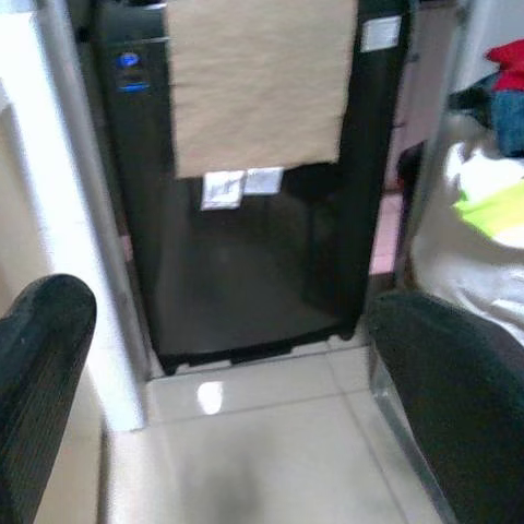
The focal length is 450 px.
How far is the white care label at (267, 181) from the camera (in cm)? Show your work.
Physical size ~ 6.8 cm
Edge pixels: (245, 181), (281, 181)
Size in pixels = 281 - 245 = 36 px
Depth = focal length * physical size / size in pixels = 450 * 6.8 / 36 = 85.0 cm
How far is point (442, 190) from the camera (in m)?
0.574
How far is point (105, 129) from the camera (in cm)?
74.9
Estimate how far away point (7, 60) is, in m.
0.544
